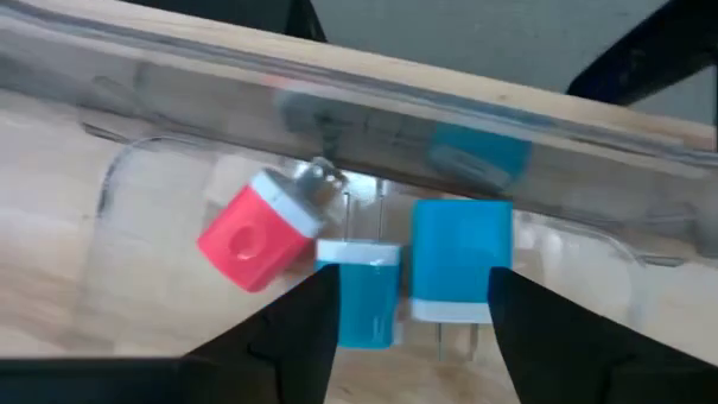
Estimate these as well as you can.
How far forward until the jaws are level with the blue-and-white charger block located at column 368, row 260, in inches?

0.6 in

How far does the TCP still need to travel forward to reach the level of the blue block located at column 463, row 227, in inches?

0.7 in

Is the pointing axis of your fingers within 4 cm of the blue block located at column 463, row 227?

yes

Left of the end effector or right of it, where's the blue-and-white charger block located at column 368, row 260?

left

